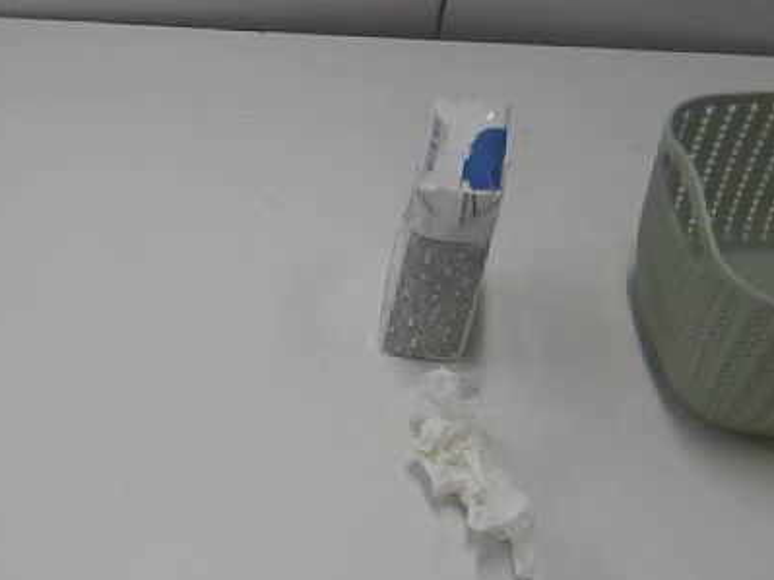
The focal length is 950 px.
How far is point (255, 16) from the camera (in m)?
0.67
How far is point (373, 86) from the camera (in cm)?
62.0
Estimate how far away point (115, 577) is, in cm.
39.8
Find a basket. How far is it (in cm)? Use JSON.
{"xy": [755, 231], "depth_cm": 51.3}
